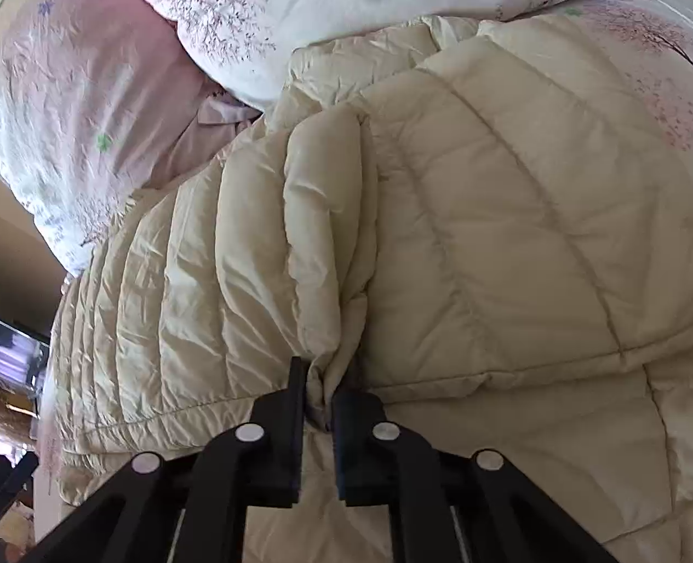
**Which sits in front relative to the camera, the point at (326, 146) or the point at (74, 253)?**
point at (326, 146)

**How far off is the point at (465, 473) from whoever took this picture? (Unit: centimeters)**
6.9

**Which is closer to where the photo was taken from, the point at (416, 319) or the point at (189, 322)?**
point at (416, 319)

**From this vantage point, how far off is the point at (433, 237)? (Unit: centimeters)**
12.6

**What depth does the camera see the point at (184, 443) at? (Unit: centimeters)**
13.3

